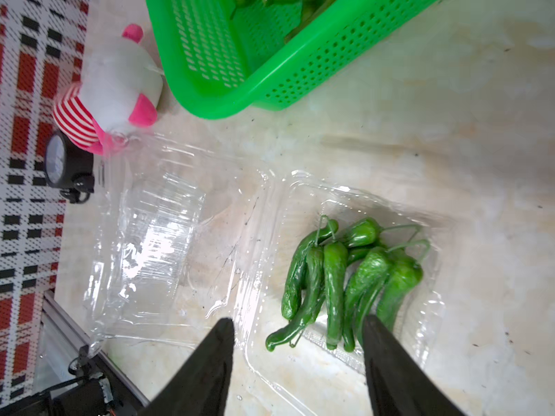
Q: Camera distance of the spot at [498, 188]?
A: About 16.5 cm.
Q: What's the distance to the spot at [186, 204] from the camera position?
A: About 34.5 cm.
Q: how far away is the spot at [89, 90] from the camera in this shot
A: About 33.2 cm.
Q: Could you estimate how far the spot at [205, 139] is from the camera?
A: About 32.7 cm.
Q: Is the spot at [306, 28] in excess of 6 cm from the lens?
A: Yes.
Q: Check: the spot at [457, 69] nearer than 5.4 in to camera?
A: No.
